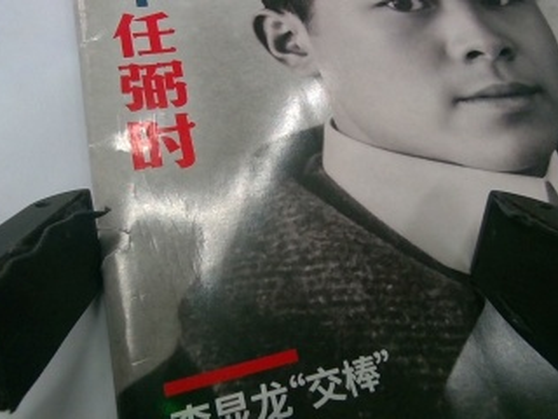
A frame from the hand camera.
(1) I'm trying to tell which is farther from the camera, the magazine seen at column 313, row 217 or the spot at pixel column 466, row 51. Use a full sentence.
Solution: In this photo, of the magazine seen at column 313, row 217 and the spot at pixel column 466, row 51, the more distant one is the spot at pixel column 466, row 51.
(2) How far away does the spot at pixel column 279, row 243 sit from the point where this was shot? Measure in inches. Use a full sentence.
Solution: Along the camera's viewing axis, the spot at pixel column 279, row 243 is 3.6 inches out.
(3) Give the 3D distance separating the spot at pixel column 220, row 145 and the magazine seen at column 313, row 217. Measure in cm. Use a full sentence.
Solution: The magazine seen at column 313, row 217 lies at a distance from the spot at pixel column 220, row 145 of about 3.0 centimeters.
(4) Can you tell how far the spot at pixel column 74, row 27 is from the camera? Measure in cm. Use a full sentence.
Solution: Looking through the camera, the spot at pixel column 74, row 27 is about 11.2 centimeters away.
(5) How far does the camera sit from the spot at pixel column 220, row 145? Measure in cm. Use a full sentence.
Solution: Measured from the camera, the spot at pixel column 220, row 145 is 9.6 centimeters away.
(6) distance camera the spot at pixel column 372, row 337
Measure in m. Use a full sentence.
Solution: Relative to the camera, the spot at pixel column 372, row 337 sits at a depth of 0.087 meters.
